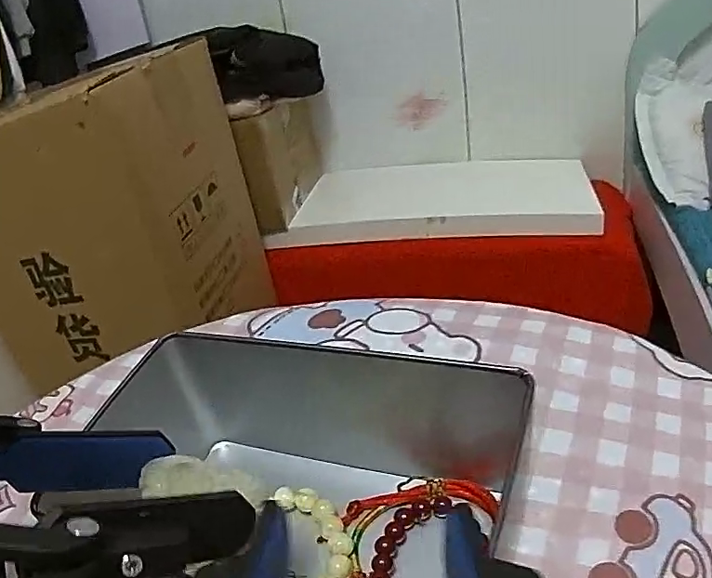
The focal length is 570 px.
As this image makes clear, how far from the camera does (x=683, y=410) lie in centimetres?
22.6

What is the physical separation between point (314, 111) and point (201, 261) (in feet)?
2.041

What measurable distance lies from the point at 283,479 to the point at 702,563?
0.173 metres

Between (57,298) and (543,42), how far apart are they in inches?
43.33

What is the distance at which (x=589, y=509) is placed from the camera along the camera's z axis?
19.5cm

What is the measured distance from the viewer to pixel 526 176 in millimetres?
1226

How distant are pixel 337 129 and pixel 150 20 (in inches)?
21.98

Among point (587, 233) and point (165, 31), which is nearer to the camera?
point (587, 233)

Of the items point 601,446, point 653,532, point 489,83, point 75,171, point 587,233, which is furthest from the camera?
point 489,83

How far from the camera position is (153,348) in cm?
21.5

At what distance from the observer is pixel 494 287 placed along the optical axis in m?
1.103

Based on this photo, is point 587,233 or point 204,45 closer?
point 204,45

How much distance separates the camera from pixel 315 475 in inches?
9.10

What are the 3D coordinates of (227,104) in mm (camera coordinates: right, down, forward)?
(-245, -362, 1057)

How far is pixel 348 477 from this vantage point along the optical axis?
22.7 centimetres

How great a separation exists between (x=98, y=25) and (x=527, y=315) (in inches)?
52.62

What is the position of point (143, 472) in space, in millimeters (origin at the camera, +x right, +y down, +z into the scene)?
(-67, 56, 165)

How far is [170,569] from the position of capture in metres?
0.112

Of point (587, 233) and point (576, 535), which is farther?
point (587, 233)

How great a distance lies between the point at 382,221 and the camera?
1139 millimetres

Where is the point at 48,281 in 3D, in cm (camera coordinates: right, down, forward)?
(-49.4, -2.8, 83.8)

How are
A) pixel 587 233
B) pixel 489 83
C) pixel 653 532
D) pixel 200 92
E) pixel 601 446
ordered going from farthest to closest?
pixel 489 83 → pixel 587 233 → pixel 200 92 → pixel 601 446 → pixel 653 532

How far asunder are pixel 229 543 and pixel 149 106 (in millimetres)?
749
